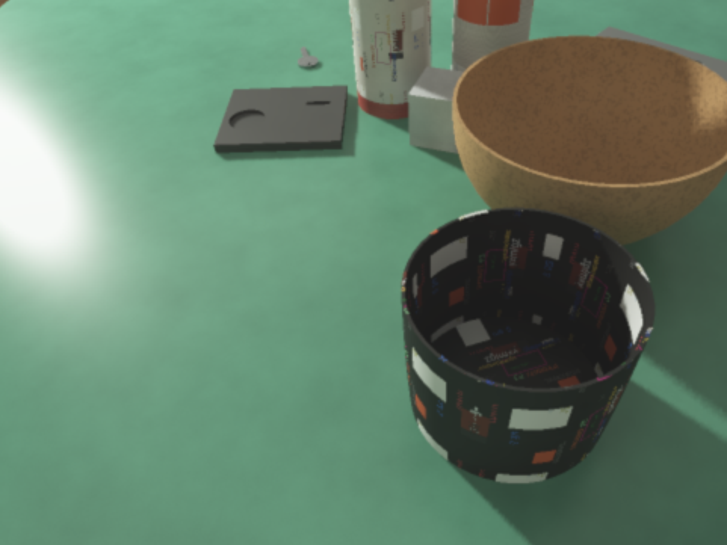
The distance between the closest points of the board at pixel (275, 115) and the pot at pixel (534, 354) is 21.2 cm.
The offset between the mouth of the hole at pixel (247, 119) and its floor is 0.3 cm.
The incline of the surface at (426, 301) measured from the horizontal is 88 deg.
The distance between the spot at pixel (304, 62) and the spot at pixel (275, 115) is 10.7 cm.
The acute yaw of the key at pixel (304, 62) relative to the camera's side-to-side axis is 78 deg.
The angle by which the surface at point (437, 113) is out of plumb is 0 deg.
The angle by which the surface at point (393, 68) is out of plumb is 0 deg.
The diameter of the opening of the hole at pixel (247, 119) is 3.2 cm.
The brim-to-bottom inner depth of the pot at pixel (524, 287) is 8.5 cm.
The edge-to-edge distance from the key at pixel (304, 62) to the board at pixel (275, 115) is 5.0 cm.
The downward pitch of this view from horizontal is 45 deg.
